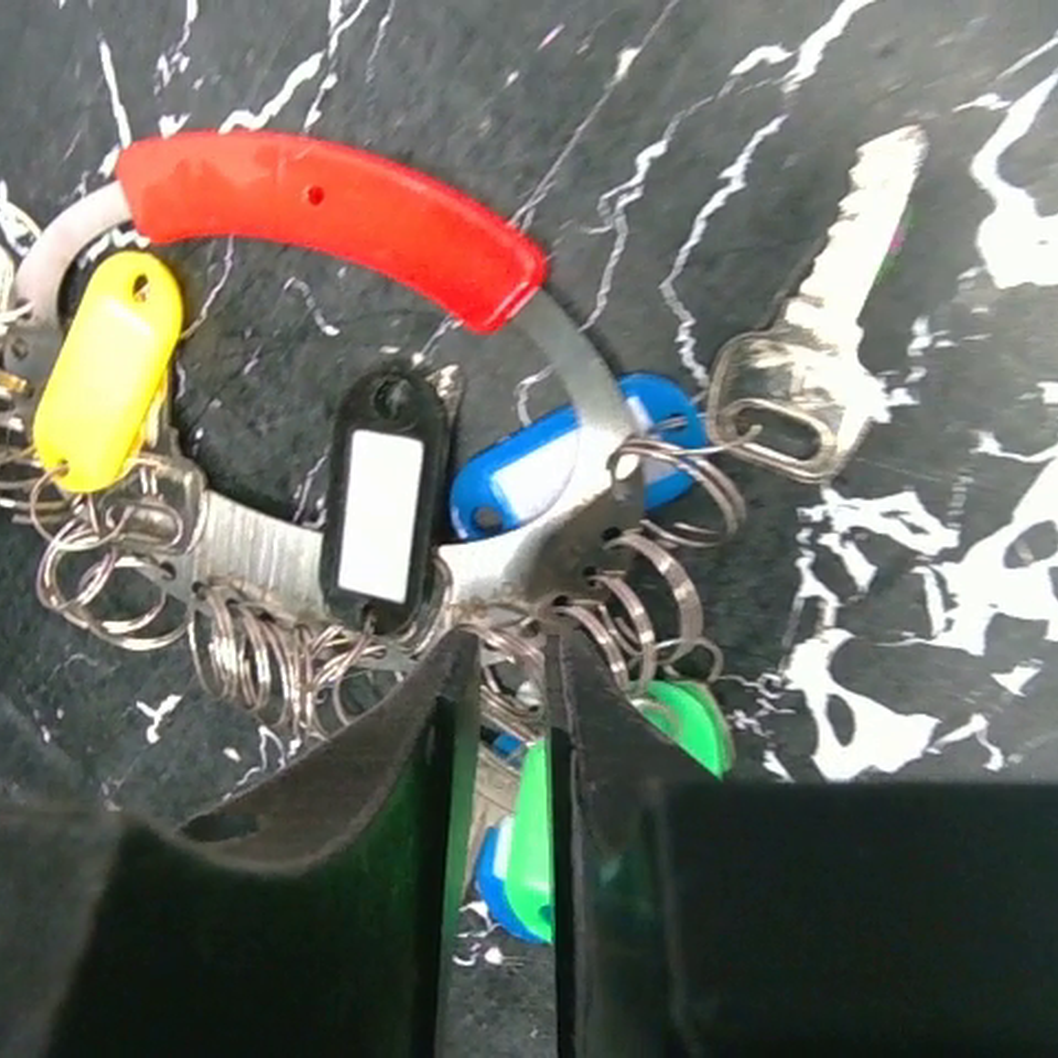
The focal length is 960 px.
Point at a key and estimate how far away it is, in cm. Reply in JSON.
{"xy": [792, 384], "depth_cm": 15.1}
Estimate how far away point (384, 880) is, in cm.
6.5
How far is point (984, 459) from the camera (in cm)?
14.6
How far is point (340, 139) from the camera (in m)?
0.161
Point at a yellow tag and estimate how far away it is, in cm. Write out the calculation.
Location: (131, 318)
Endpoints: (64, 488), (156, 259)
Apparent size = √((156 - 64)² + (488 - 259)²) = 247 px
Real size ≈ 4.9 cm
Depth = focal length × real size / apparent size = 960 × 4.9 / 247 = 19.0 cm
